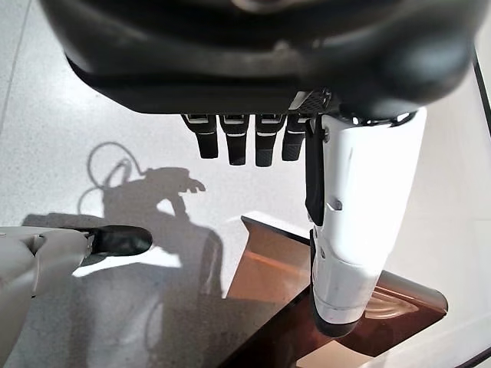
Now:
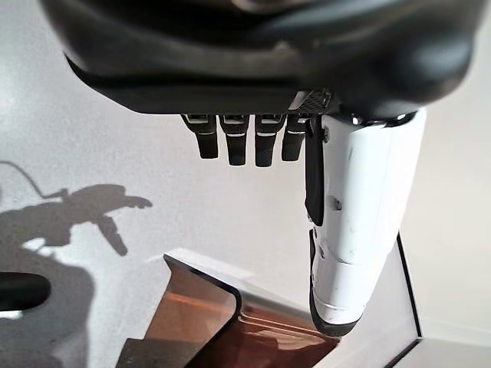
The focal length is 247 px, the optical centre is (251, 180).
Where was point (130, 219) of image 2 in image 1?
[210, 183]
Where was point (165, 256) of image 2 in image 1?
[242, 217]
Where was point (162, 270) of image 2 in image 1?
[240, 230]
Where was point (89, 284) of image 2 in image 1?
[181, 239]
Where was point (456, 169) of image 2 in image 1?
out of view
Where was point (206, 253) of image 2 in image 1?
[281, 217]
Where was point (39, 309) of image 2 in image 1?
[144, 256]
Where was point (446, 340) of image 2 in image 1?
out of view
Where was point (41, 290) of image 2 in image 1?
[145, 240]
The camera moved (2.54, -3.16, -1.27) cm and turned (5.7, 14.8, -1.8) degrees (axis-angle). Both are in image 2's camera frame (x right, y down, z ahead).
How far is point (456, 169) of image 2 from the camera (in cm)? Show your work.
Same point in image 1: out of view, so can't triangulate
Depth by eye ≈ 104.1 cm
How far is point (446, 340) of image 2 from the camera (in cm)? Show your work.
Same point in image 1: out of view, so can't triangulate
Depth by eye ≈ 111.8 cm
